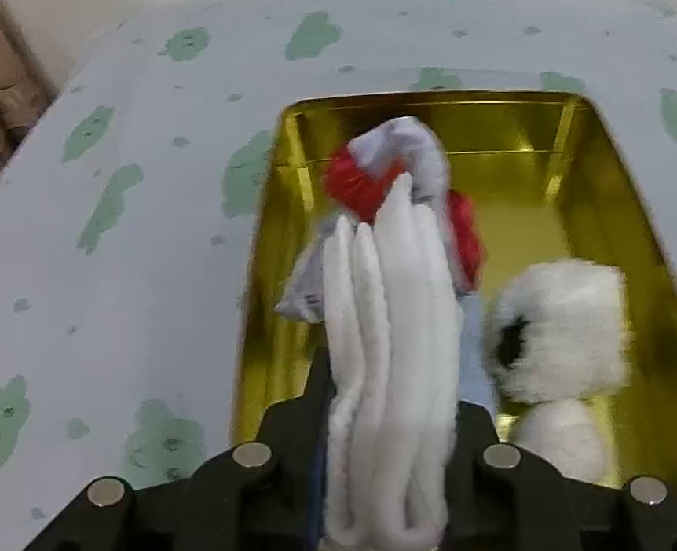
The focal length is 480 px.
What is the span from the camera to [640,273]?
19.4 centimetres

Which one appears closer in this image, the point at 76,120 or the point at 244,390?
the point at 244,390

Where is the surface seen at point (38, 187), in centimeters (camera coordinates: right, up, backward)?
(-24.3, 6.4, -32.8)

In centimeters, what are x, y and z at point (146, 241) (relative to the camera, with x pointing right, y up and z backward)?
(-11.9, 1.9, -28.0)

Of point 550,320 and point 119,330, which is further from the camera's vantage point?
point 119,330

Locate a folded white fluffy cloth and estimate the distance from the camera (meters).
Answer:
(390, 358), 0.096 meters

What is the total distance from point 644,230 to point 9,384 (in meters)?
0.354

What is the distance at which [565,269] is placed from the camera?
0.612 ft

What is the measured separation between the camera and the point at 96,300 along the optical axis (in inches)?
10.28

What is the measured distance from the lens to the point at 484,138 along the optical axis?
27.0 centimetres

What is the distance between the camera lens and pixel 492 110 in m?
0.250

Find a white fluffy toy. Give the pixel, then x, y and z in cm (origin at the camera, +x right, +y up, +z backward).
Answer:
[563, 334], at (8.7, -2.4, -17.2)

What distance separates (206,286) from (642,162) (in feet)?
0.930

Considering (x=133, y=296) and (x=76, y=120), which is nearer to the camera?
(x=133, y=296)

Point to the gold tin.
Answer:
[659,241]

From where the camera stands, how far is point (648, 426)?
0.181 meters

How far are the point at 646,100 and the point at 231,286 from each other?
0.321 m

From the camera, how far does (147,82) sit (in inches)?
14.86

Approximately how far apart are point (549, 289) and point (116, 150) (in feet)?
1.035

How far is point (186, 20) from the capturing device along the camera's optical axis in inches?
17.00
